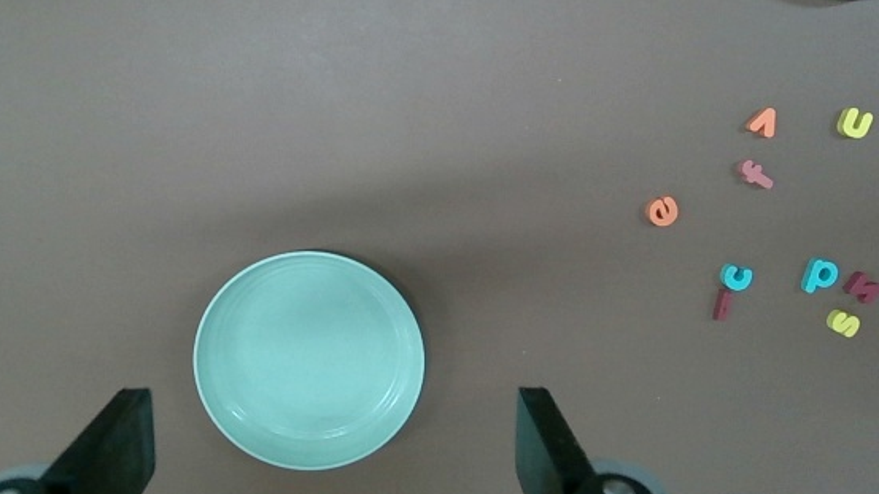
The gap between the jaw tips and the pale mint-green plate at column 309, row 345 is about 39.8 cm.
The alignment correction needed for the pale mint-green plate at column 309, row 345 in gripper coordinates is 4.9 cm left and 12.8 cm down.
